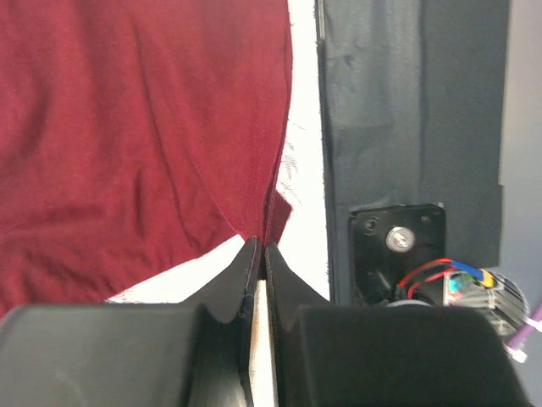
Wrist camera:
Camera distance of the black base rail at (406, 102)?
22.4 cm.

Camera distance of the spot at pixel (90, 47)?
21.8 cm.

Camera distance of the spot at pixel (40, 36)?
21.6 cm.

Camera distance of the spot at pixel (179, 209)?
24.0 cm.

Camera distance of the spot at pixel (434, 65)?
21.8 cm.

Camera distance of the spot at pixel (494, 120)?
22.6 cm.

